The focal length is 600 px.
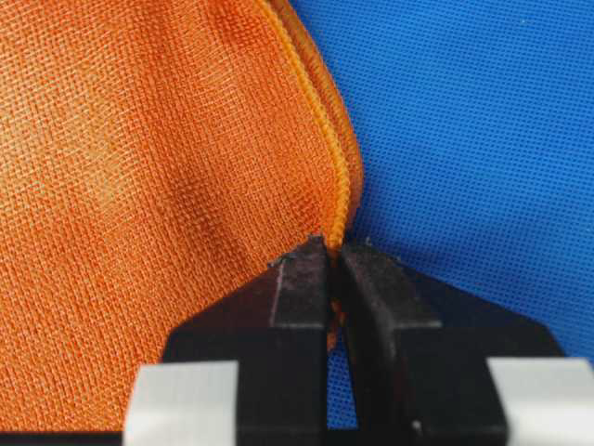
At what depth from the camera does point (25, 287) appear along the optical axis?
15.6 centimetres

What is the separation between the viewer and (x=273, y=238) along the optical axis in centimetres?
15.9

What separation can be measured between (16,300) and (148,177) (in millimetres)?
47

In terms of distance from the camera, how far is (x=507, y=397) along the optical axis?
3.00 inches

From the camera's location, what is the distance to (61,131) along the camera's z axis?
164mm

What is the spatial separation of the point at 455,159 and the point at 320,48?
51mm

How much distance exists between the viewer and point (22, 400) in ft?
0.50

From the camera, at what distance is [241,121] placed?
0.17 metres

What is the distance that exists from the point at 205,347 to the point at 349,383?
89mm

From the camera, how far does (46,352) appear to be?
15.4 centimetres

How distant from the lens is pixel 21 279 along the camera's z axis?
157mm

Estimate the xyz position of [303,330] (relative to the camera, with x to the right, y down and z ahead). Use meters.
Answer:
(0.001, 0.015, 0.088)

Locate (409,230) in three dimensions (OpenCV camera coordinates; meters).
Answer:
(0.032, 0.000, 0.168)

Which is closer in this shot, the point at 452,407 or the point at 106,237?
the point at 452,407

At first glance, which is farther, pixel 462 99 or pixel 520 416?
pixel 462 99

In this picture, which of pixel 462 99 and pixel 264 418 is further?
pixel 462 99

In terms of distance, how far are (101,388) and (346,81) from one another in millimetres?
108

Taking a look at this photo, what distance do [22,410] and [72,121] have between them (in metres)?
0.08

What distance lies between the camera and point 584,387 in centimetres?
7.7

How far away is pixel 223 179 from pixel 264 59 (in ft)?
0.12

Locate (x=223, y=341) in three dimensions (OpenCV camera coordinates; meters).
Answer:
(-0.010, 0.015, 0.082)
